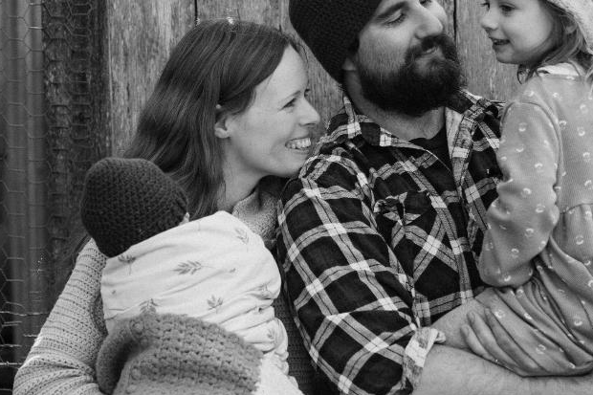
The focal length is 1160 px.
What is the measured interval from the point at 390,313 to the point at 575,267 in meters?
0.30

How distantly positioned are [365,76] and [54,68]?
2.59 ft

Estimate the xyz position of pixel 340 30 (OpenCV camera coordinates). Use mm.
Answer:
(77, -291, 2052)

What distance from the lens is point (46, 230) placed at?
102 inches

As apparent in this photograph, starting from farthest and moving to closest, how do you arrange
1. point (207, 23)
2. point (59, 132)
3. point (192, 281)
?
point (59, 132) → point (207, 23) → point (192, 281)

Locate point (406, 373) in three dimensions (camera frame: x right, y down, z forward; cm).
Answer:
(17, 27, 176)

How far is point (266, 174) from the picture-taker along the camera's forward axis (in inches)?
80.8

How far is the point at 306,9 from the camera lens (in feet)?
6.84

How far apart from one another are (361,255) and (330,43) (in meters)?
0.43

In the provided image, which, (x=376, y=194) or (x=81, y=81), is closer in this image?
(x=376, y=194)

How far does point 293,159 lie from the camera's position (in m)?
2.02

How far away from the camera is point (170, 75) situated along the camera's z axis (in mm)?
2042

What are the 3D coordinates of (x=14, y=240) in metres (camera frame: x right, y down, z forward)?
(-0.89, 0.14, 3.66)

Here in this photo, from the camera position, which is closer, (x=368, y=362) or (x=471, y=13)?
(x=368, y=362)

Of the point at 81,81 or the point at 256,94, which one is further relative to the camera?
the point at 81,81

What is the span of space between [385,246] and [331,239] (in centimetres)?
9

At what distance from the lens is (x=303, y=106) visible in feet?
6.70

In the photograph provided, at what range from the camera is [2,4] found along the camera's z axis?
12.6ft

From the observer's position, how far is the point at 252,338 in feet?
5.71

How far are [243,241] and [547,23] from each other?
65 centimetres

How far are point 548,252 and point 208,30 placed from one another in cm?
69

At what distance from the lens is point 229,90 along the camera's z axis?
2000 millimetres

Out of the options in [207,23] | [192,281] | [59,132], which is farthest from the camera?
[59,132]
